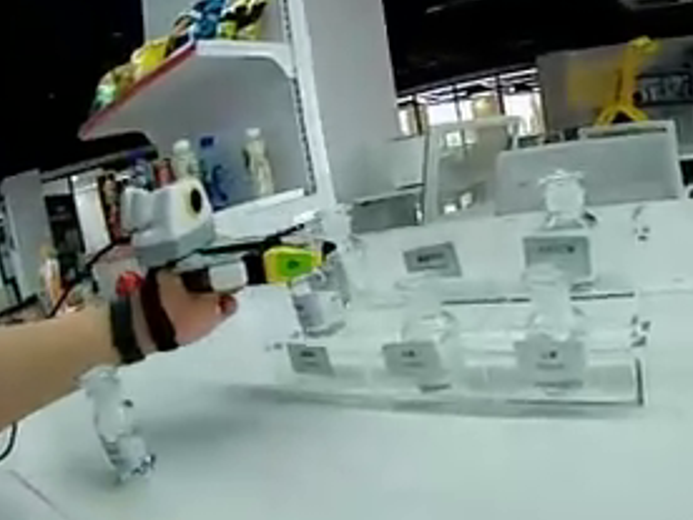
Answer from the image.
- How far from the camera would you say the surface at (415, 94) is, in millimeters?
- 6032 millimeters
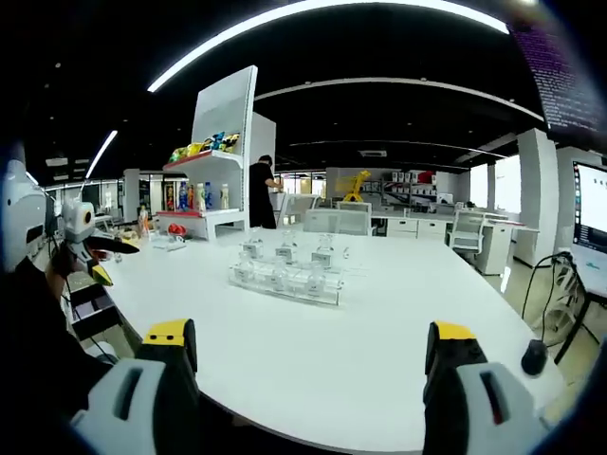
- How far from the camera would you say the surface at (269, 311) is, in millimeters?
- 431 millimeters
